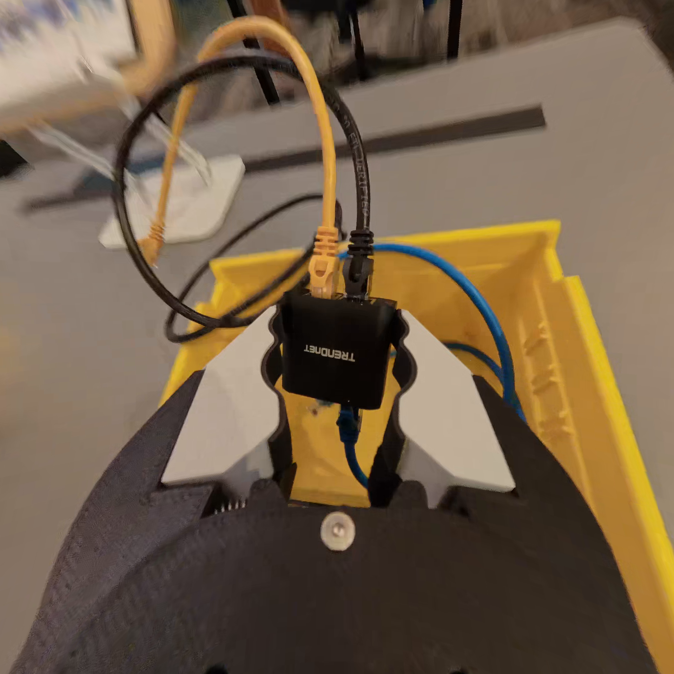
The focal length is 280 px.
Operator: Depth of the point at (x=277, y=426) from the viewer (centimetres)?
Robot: around 7.3 cm
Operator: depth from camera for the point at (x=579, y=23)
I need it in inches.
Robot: around 59.0 in
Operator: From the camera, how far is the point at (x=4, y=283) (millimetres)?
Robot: around 482 mm
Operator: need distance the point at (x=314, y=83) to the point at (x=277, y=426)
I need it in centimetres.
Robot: around 13.0 cm
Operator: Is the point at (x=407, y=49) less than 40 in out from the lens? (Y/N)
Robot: N
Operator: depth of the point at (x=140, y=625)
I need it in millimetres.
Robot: around 40 mm
